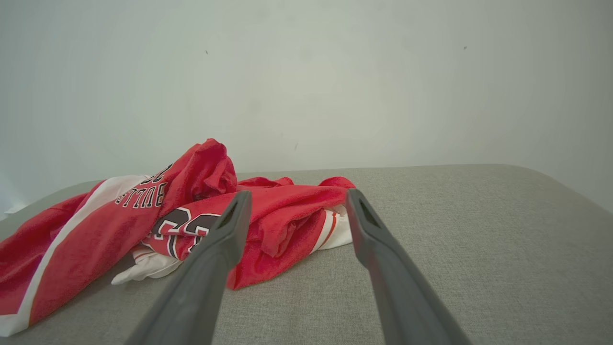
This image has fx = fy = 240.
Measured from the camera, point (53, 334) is 20 centimeters away.
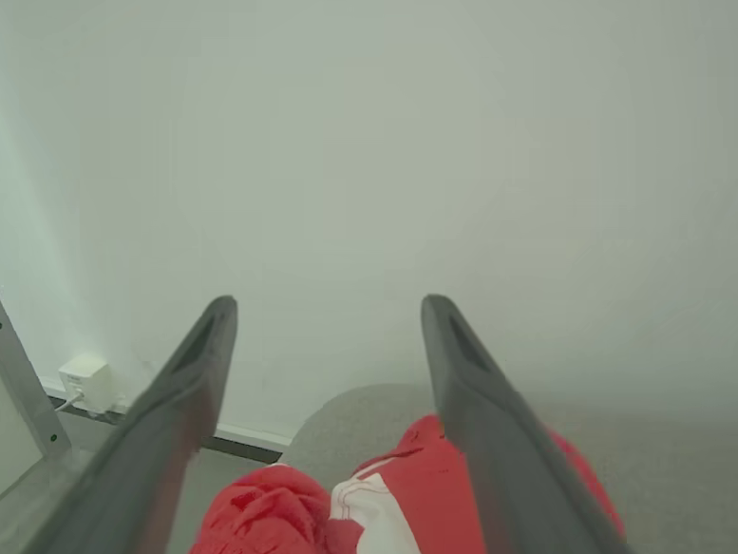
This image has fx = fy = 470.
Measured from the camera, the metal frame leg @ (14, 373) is 63 centimeters away.
